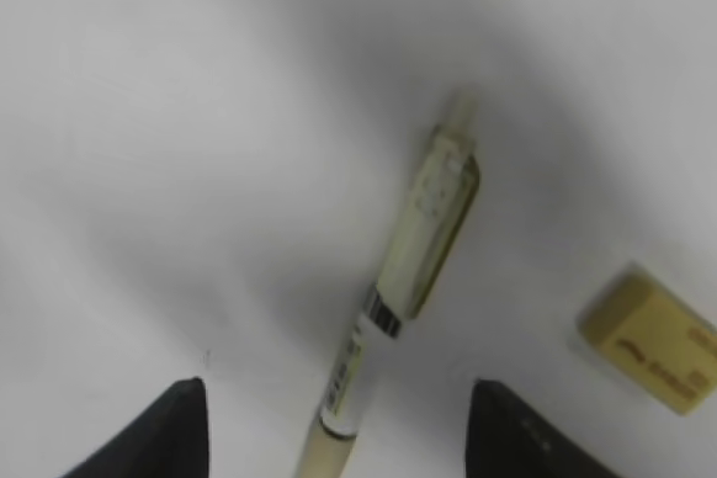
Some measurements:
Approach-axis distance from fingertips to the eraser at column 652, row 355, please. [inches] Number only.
1.5
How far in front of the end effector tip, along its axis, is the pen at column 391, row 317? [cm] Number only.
4.2
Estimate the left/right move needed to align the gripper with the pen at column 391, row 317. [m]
right by 0.015
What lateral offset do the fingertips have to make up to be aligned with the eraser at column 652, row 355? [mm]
right by 82
